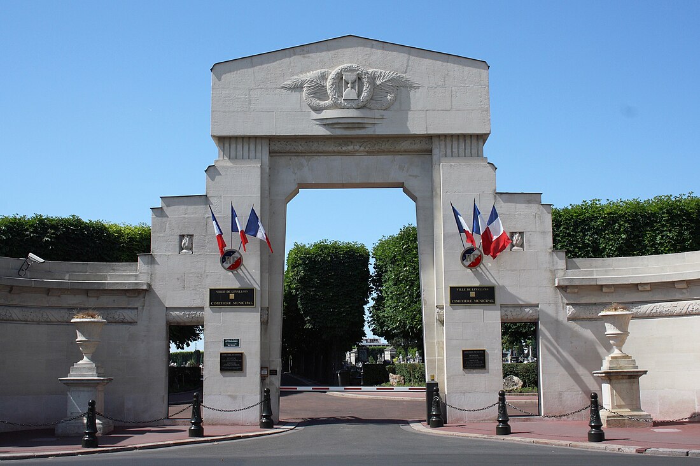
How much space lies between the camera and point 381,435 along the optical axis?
17.7m

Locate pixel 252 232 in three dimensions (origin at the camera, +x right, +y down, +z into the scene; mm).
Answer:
(-2777, -27, 20703)

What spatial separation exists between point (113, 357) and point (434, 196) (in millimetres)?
10541

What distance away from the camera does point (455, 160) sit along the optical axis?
21562 mm

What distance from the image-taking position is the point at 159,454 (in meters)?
14.7

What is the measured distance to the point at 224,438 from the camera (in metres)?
17.7

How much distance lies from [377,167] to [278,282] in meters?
4.58

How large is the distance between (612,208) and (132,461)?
24.9 metres

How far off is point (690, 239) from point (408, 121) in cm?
1585

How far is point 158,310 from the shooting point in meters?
21.2

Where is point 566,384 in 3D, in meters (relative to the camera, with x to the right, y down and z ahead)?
(6.23, 4.38, 20.88)

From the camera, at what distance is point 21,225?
31.4 metres

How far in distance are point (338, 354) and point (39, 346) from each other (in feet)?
88.3

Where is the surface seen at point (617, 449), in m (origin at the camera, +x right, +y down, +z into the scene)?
(5.26, 4.26, 14.21)

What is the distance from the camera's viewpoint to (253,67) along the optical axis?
71.2 ft

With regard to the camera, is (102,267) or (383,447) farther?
(102,267)

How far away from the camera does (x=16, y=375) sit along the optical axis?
2012 cm

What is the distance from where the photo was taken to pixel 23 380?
797 inches

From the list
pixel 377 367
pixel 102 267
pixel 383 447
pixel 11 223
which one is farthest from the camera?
pixel 377 367

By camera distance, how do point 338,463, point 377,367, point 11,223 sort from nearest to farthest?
point 338,463 < point 11,223 < point 377,367

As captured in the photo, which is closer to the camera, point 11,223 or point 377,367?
point 11,223

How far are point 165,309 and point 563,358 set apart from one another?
1168 centimetres

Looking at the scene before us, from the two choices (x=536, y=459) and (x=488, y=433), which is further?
(x=488, y=433)
